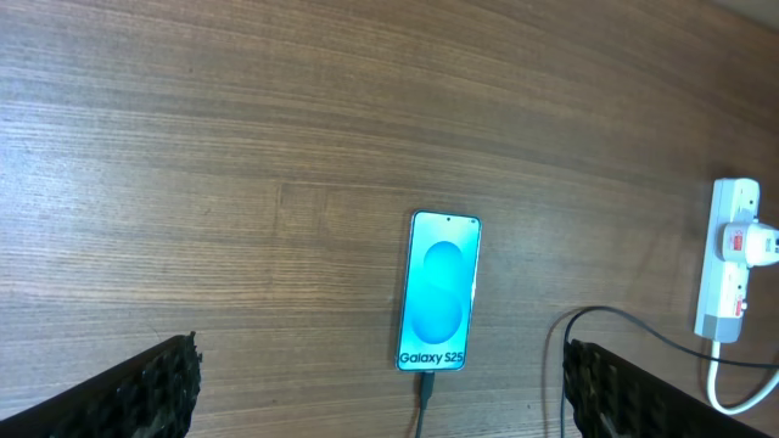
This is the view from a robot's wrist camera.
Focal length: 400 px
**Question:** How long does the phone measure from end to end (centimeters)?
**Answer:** It's 14 centimetres long.

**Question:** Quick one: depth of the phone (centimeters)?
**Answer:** Roughly 36 centimetres from the viewpoint.

